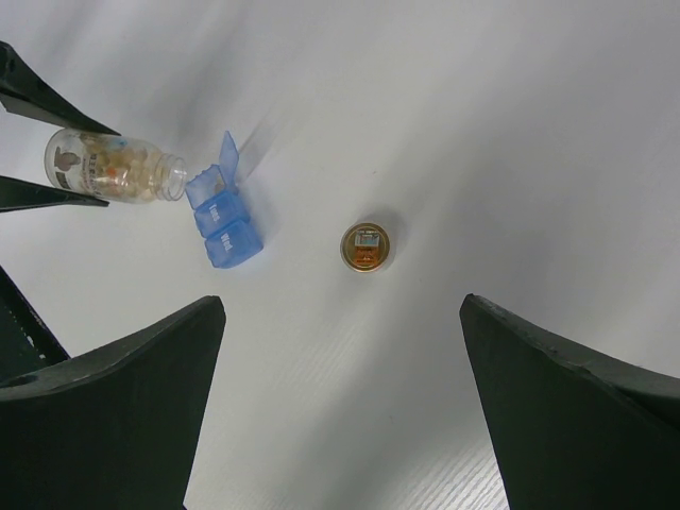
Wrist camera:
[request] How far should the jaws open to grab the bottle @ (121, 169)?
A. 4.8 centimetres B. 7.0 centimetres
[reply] A.
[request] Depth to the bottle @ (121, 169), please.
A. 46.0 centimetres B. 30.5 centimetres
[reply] B.
